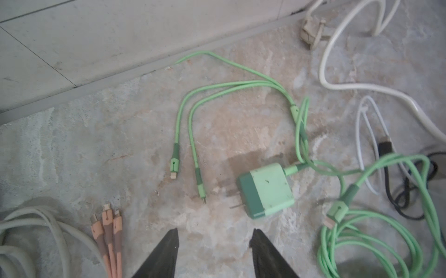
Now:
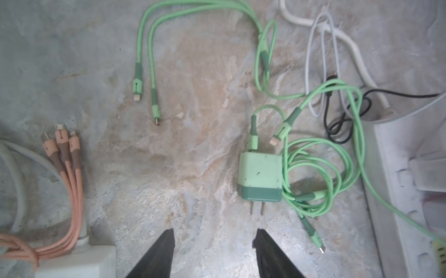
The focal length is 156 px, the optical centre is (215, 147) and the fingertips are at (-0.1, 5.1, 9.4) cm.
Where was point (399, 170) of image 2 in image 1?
out of view
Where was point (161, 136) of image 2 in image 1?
[198, 212]
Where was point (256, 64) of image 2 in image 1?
[296, 141]
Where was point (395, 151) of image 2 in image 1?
out of view
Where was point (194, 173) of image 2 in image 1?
[233, 255]
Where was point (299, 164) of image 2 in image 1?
[349, 242]
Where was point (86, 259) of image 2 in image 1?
out of view
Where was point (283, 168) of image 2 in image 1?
[329, 245]
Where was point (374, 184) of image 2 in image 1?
out of view
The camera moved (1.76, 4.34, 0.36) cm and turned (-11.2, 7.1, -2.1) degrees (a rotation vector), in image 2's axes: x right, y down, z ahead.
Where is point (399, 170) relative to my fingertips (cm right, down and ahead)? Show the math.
Same point in image 1: out of view, so can't triangulate
Depth by eye: about 16.9 cm
Right of the camera: about 20.0 cm
Down from the camera: about 2.3 cm
Offset = (right, down, depth) - fingertips = (20.0, 2.3, 16.9) - (-0.1, 5.1, 9.4) = (20.1, -2.8, 7.5) cm
Between the fingers? no
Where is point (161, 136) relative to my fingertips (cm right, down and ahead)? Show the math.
Same point in image 1: (198, 212)
Lens distortion: small, but non-square pixels can throw off triangulation
Depth by eye: about 17.3 cm
Right of the camera = (x - centre x) * depth / focal length = (161 - 215) * 17.3 / 156 = -6.0 cm
Down from the camera = (y - centre y) * depth / focal length = (136 - 147) * 17.3 / 156 = -1.2 cm
Offset = (right, down, depth) - fingertips = (-6.0, -1.2, 17.3) - (-0.1, 5.1, 9.4) = (-5.9, -6.3, 7.9) cm
Between the fingers? no
